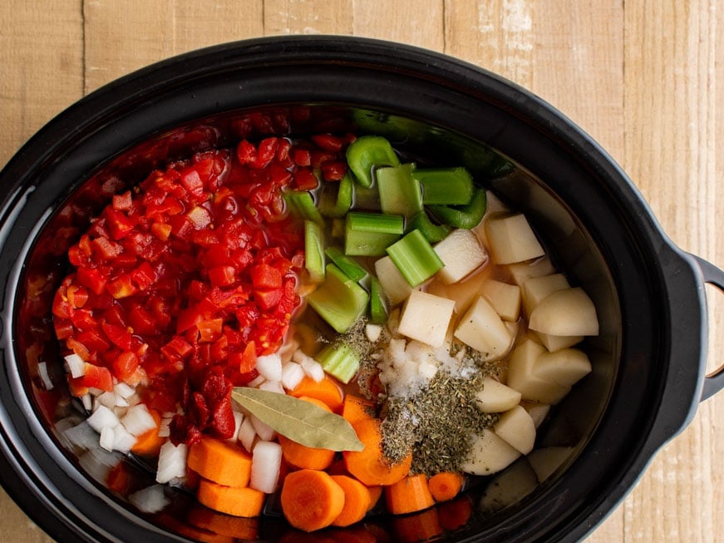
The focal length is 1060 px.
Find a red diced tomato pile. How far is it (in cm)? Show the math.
Pixel: (193, 280)
Edges: (81, 394), (288, 140)
Span in pixels = sqrt((288 - 81)^2 + (394 - 140)^2) = 328 px
Real span: about 16.5 cm
Distance = focal length * real span / span in pixels = 1060 * 16.5 / 328 = 53.3 cm
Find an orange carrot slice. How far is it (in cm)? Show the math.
Pixel: (310, 500)
Edges: (284, 479), (335, 519)
Span in pixels = sqrt((335 - 284)^2 + (519 - 479)^2) = 65 px
Real span: about 3.2 cm
Distance = focal length * real span / span in pixels = 1060 * 3.2 / 65 = 52.2 cm
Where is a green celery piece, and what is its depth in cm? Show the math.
Pixel: (338, 299)
Edges: (326, 266), (351, 325)
Span in pixels = sqrt((351 - 326)^2 + (325 - 266)^2) = 64 px
Real span: about 3.3 cm
Distance = focal length * real span / span in pixels = 1060 * 3.3 / 64 = 54.7 cm
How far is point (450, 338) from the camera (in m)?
0.541
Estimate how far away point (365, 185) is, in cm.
53.3
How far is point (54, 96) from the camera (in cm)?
54.2
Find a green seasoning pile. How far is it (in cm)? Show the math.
Pixel: (438, 417)
Edges: (398, 459), (490, 363)
Span in pixels = sqrt((490 - 398)^2 + (459 - 363)^2) = 133 px
Real span: about 6.7 cm
Distance = focal length * real span / span in pixels = 1060 * 6.7 / 133 = 53.4 cm
